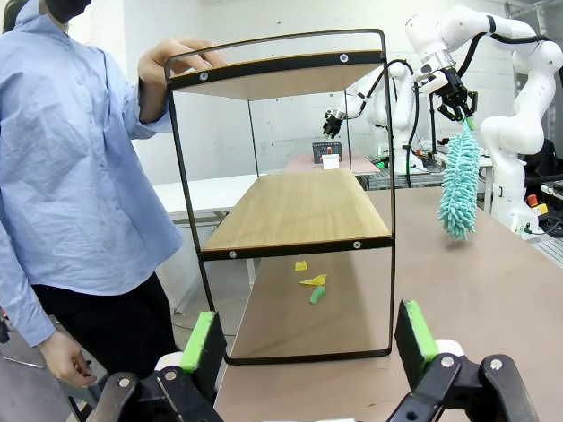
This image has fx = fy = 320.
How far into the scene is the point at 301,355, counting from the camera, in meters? 0.38 m
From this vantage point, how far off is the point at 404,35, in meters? 3.01 m
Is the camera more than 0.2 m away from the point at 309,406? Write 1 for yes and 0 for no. 1
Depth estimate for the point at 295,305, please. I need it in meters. 0.50 m
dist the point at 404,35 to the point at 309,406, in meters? 3.69 m
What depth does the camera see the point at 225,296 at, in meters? 2.07 m
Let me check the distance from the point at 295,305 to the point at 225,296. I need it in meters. 1.67 m
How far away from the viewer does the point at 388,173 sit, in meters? 2.04 m
